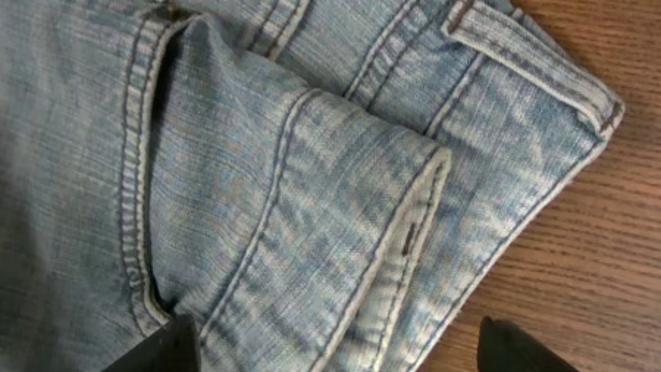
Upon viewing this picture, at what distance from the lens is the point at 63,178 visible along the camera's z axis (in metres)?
0.18

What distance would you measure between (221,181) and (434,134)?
0.07m

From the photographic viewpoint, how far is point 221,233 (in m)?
0.16

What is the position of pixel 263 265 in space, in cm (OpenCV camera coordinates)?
(-2.1, 2.6, 15.7)

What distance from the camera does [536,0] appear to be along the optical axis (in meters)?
0.14

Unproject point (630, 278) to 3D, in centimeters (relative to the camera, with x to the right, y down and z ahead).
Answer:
(9.4, 2.9, 14.5)

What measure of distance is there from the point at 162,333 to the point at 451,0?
0.389ft

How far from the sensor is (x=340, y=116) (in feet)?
0.46

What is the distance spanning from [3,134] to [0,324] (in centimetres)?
7.4

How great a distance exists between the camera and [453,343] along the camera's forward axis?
0.547ft

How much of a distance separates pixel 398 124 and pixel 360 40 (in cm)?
3.0

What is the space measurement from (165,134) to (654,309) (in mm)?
170

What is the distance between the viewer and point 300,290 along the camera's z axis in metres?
0.15

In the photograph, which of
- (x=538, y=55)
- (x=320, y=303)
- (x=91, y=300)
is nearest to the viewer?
(x=538, y=55)

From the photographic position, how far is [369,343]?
0.15 m

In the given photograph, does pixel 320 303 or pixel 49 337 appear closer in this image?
pixel 320 303

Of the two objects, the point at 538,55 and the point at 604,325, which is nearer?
the point at 538,55

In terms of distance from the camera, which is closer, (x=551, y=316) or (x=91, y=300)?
(x=551, y=316)

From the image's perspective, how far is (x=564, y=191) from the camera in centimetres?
14.6

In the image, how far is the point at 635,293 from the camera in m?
0.15

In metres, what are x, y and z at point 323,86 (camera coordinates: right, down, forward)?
(-0.002, -0.034, 0.159)

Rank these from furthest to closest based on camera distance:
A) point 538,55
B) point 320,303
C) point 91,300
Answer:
point 91,300 > point 320,303 > point 538,55

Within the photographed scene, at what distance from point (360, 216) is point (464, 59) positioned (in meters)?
0.06
